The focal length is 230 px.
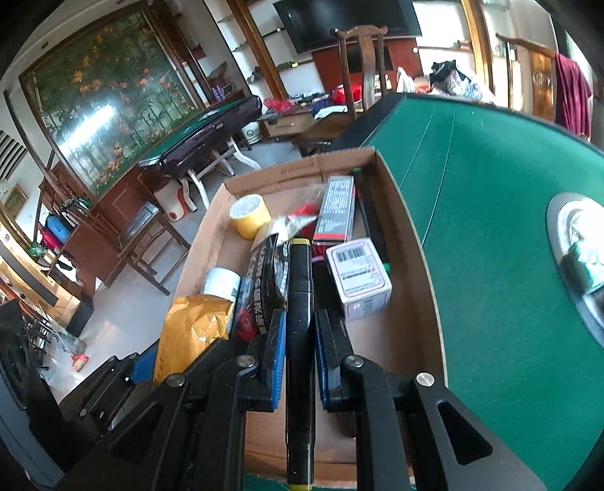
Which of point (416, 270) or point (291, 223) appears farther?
point (291, 223)

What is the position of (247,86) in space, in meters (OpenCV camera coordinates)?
(-0.638, -2.106, 2.288)

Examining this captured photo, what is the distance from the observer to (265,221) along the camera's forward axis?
25.1 centimetres

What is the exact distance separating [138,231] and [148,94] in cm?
201.1

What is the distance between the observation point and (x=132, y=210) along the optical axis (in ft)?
7.074

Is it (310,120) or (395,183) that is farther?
(310,120)

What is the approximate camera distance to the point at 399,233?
0.645ft

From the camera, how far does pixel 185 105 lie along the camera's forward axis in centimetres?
231.2

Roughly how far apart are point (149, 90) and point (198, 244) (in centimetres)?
307.6

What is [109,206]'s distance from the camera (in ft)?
6.294

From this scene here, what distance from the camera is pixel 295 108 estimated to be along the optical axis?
82.57 inches

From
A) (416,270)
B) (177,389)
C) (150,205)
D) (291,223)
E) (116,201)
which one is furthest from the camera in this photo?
(116,201)

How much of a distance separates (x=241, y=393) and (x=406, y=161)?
0.333 metres

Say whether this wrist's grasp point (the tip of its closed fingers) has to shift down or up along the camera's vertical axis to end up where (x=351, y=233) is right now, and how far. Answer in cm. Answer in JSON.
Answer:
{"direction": "up", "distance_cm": 5.7}

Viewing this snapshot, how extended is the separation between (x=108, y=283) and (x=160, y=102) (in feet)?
7.431

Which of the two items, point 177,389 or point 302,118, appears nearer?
point 177,389

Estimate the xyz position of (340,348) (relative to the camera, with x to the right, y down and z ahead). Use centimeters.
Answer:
(1.7, 3.8, 9.1)

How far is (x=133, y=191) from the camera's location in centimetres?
210.2

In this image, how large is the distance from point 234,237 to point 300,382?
20.8 cm

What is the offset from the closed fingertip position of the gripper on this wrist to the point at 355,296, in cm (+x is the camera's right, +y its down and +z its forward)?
(3.6, -1.1, 1.8)

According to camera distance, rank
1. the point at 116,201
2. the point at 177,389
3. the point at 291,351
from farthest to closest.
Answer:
the point at 116,201 → the point at 291,351 → the point at 177,389

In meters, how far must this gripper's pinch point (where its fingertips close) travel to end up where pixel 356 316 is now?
0.057

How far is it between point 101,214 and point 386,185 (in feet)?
9.228

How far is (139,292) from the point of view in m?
1.697

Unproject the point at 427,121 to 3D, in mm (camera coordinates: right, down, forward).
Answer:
(249, -261, 349)

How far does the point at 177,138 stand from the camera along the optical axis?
4.545 feet

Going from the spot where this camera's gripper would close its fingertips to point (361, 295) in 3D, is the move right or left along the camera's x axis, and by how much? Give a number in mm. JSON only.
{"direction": "right", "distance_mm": 40}
